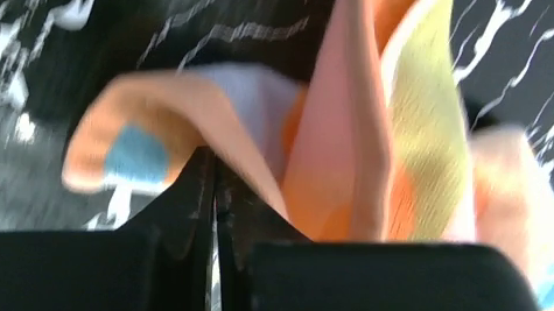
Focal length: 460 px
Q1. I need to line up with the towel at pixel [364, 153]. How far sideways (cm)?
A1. right: 4.4

